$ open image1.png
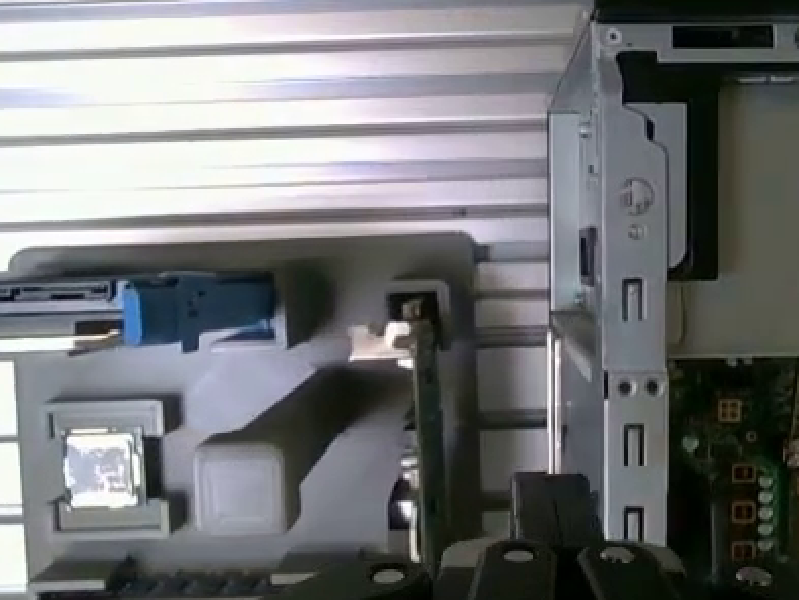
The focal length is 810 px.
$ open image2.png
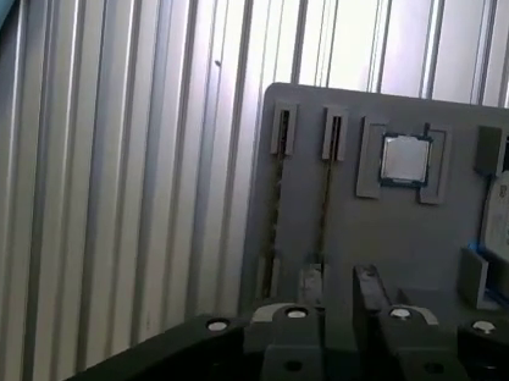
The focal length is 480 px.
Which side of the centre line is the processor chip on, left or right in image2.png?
Right
